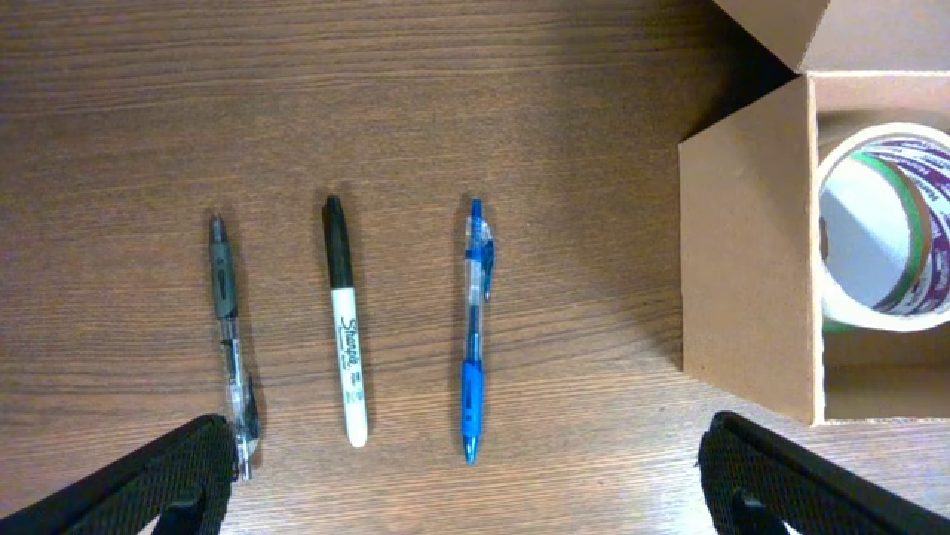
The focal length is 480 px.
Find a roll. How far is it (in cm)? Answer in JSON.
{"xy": [891, 223], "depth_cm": 23.8}
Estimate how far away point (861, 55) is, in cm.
18.2
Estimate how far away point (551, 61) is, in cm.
27.7
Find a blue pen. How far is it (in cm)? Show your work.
Location: (474, 327)
Endpoints: (474, 463), (481, 201)
Span in the image = sqrt((481 - 474)^2 + (463 - 201)^2) = 262 px
Real span: about 14.5 cm
Depth = focal length * real span / span in the image = 480 * 14.5 / 262 = 26.6 cm
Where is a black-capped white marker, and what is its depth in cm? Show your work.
Location: (345, 321)
Endpoints: (331, 195), (360, 446)
Span in the image = sqrt((360 - 331)^2 + (446 - 195)^2) = 253 px
Real span: about 13.7 cm
Depth = focal length * real span / span in the image = 480 * 13.7 / 253 = 26.0 cm
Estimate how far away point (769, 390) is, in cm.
19.7
